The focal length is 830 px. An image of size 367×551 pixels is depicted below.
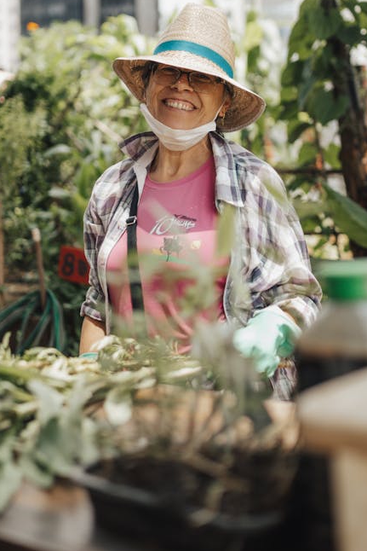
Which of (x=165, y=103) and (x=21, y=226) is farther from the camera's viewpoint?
(x=21, y=226)

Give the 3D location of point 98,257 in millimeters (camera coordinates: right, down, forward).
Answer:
(-222, -49, 2158)

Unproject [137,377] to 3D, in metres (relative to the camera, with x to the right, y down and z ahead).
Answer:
(-0.06, 0.13, 1.10)

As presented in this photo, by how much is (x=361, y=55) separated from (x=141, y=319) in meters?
2.73

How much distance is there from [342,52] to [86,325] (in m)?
1.65

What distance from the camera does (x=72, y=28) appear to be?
614 cm

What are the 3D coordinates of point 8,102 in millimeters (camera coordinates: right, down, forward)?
(-1021, -1001, 4737)

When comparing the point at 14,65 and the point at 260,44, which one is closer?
the point at 260,44

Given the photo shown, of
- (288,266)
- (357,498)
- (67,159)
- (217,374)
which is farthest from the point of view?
(67,159)

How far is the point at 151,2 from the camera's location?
15198 millimetres

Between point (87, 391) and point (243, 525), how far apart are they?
0.37 meters

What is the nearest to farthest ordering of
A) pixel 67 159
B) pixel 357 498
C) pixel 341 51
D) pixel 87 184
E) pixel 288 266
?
1. pixel 357 498
2. pixel 288 266
3. pixel 341 51
4. pixel 87 184
5. pixel 67 159

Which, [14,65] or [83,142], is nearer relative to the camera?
[83,142]

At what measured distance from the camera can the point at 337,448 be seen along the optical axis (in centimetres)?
62

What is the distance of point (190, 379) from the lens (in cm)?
119

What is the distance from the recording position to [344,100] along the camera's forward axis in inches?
123

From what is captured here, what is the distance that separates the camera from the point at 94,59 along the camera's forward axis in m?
5.71

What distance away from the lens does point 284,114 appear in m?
3.64

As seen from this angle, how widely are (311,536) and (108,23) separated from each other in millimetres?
5476

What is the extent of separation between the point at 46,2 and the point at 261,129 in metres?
16.6

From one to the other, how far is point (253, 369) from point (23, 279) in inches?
170

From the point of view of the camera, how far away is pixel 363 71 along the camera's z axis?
3248 mm

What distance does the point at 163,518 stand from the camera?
78 cm
